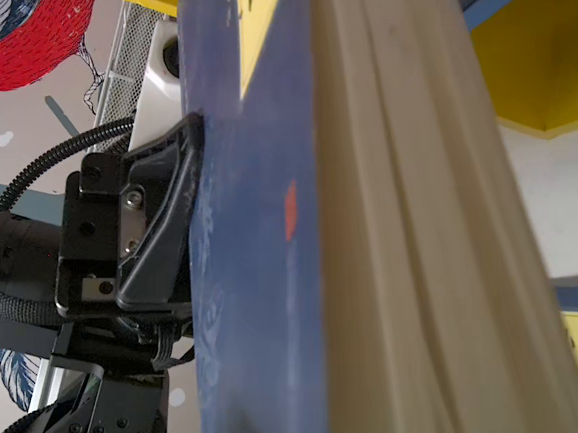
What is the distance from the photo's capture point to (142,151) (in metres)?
0.202

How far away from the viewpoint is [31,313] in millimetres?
270

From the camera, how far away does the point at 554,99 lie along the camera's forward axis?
33.4cm

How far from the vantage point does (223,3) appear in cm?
13.4

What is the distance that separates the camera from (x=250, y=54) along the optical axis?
0.103 meters

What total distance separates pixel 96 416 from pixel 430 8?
10.89 inches

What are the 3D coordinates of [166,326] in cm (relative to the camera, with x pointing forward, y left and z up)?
(25.4, 6.5, -5.6)

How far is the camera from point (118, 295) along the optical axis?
0.194 metres

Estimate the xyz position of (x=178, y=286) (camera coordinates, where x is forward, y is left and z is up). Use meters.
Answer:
(0.205, 0.048, -0.029)

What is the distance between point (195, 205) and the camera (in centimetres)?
16.5

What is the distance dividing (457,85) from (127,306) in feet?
0.558

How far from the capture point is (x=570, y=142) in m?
0.327

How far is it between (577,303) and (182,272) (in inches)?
9.06

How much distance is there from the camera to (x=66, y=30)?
2.149ft

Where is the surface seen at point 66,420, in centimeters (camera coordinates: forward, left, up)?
(27.6, 12.9, -11.1)
